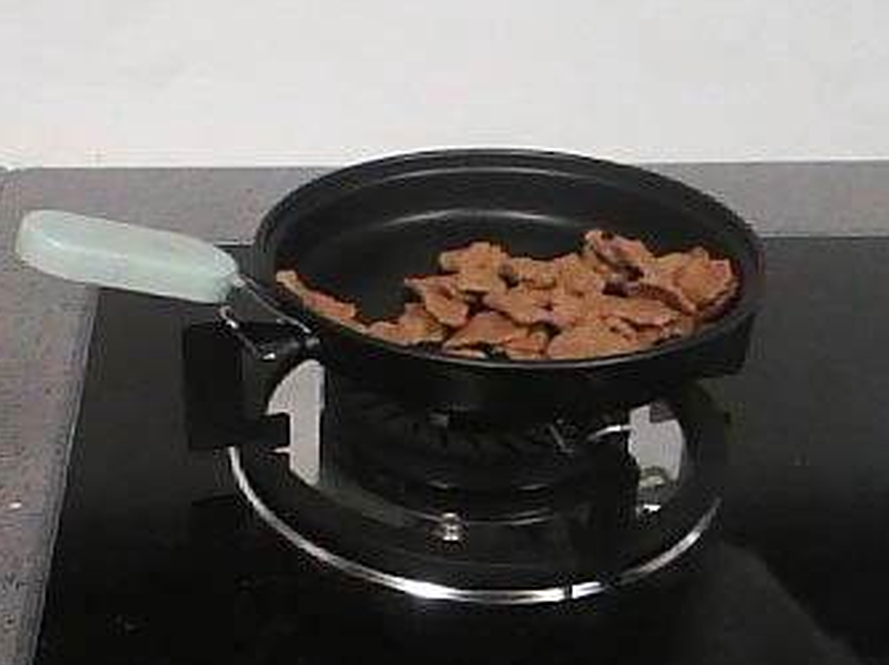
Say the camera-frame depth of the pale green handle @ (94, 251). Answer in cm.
I'd say 36.3 cm.

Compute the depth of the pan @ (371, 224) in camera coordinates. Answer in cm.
Close to 48.6 cm.

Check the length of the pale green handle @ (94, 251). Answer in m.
close to 0.065 m

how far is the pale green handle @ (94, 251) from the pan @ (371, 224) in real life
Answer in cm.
Just about 15.1 cm.

